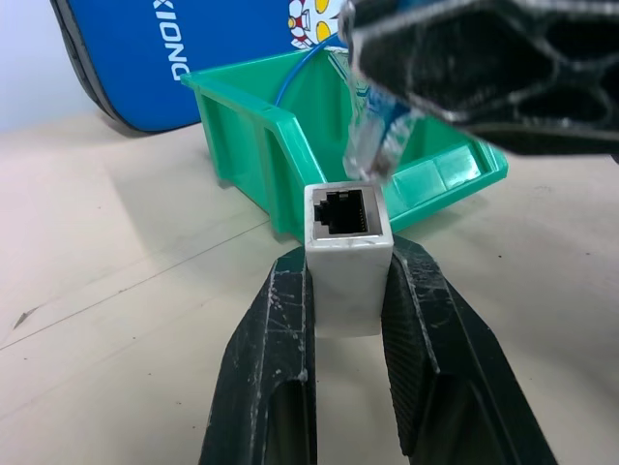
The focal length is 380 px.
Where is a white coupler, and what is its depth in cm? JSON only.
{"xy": [348, 254], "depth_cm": 7.7}
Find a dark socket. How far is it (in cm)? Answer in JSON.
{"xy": [346, 210], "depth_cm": 8.7}
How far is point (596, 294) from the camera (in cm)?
15.0
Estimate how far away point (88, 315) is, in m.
0.168
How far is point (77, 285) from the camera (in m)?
0.187
